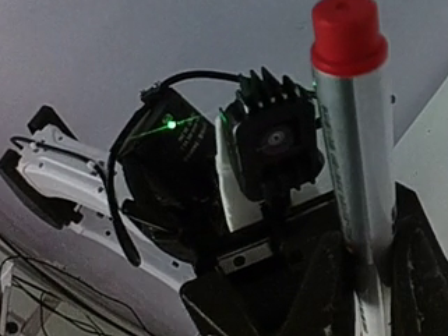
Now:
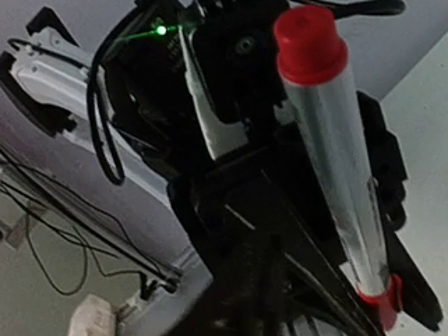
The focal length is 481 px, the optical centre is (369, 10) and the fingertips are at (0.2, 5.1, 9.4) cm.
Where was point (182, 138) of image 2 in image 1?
[193, 220]
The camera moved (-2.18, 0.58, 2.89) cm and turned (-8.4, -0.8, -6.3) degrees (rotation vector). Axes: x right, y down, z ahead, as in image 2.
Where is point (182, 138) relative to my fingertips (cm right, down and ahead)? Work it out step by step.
Same point in image 1: (193, 220)
Lens distortion: too large to triangulate
Depth ~ 24.4 cm
Right of the camera ~ -10.3 cm
Down from the camera ~ 7.1 cm
From the fingertips = (right, down, depth) - fingertips = (-10.3, 7.1, 24.4) - (0.2, 5.1, 9.4) = (-10.5, 2.0, 15.0) cm
Between the fingers? no
